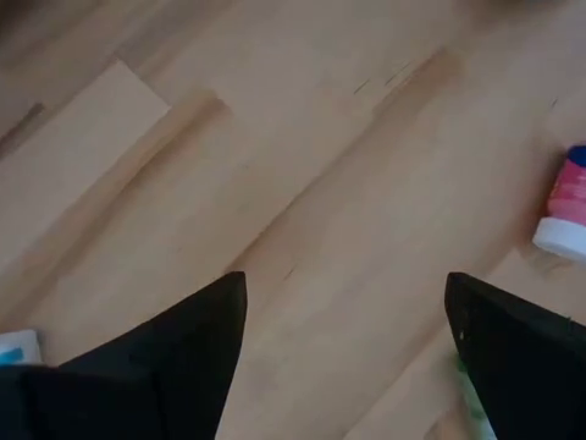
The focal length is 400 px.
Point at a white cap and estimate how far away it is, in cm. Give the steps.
Pixel: (571, 240)
Edges: (562, 255), (573, 223)
Size in the image = sqrt((573 - 562)^2 + (255 - 223)^2) = 34 px
Physical size: about 2.3 cm
Distance from the camera = focal length * physical size / size in the image = 400 * 2.3 / 34 = 27.1 cm
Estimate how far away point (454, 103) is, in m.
0.27
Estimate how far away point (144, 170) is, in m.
0.24
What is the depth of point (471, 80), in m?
0.28
